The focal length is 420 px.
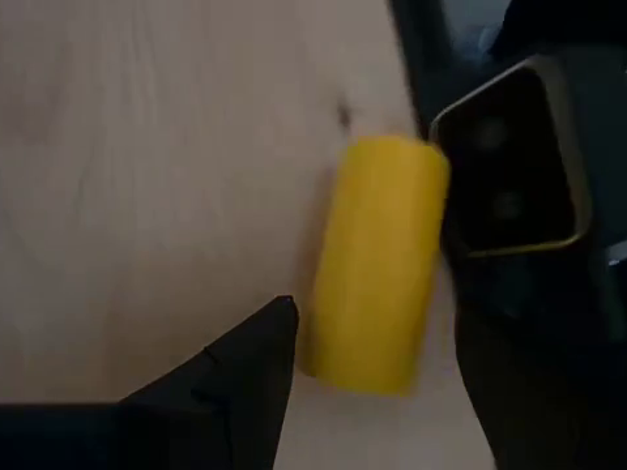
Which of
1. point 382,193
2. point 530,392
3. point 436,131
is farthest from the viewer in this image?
point 436,131

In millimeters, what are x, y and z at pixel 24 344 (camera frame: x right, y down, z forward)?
(-68, 26, 102)

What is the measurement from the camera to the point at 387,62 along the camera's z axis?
0.445 feet

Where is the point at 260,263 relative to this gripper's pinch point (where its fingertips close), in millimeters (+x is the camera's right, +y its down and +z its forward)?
(-32, -12, 10)

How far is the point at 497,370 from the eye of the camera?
8.0 centimetres

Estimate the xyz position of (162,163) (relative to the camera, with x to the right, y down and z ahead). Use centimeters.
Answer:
(-4.0, -1.9, 11.5)

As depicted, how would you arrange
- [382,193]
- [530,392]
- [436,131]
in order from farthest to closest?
[436,131] > [382,193] > [530,392]

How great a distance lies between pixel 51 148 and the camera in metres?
0.109

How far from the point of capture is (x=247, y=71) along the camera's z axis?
0.124 meters

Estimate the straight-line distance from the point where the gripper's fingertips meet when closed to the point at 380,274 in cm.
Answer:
1.4

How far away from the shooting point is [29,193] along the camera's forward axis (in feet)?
0.350

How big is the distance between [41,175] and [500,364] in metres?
0.114

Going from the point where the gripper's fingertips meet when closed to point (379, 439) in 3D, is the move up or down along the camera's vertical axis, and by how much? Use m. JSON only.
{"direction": "down", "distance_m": 0.039}

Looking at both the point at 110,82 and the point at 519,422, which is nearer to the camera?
the point at 519,422

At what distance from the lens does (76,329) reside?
0.105 metres

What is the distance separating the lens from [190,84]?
119 millimetres

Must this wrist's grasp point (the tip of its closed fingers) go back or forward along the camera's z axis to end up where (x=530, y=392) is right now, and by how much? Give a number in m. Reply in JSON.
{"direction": "back", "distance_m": 0.039}

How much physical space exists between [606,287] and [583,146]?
0.115ft

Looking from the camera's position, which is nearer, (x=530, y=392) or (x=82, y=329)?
(x=530, y=392)

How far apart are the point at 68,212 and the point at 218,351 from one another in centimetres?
6.2

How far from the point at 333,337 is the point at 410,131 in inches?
2.84

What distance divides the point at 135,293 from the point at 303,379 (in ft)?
0.164

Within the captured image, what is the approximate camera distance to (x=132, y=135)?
114 millimetres

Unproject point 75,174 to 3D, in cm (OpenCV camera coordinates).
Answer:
(-6.0, -1.5, 11.0)

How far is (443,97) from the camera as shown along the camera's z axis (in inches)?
5.29

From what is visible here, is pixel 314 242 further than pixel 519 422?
Yes

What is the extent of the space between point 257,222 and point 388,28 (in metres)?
0.078
